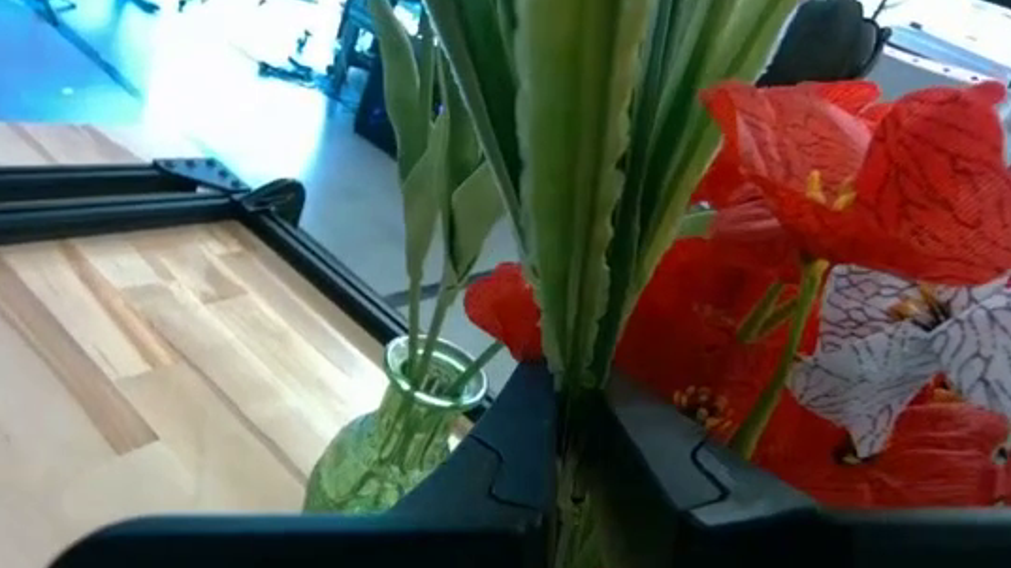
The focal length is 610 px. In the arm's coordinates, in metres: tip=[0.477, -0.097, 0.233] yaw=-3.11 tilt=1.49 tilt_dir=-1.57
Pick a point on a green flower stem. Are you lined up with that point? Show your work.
Green flower stem: pixel (748, 330)
Where the gripper would land if lowered straight down: (581, 390)
Offset right in the picture: about 0.023 m
Offset up in the picture: about 0.003 m
Picture right, in the arm's axes = (cos(yaw), sin(yaw)) = (cos(-3.11), sin(-3.11)) = (-1.000, -0.032)
Picture up, in the arm's axes = (-sin(yaw), cos(yaw)) = (0.032, -1.000)
Move = offset right * picture right + offset up * picture up = 0.023 * (-1.000, -0.032) + 0.003 * (0.032, -1.000) = (-0.023, -0.004) m
New position = tip + move = (0.477, -0.097) + (-0.023, -0.004) = (0.454, -0.101) m
Distance to move = sqrt((-0.023)^2 + (-0.004)^2) = 0.023 m
Lined up (within 0.02 m)? 0.023 >= 0.02, so no
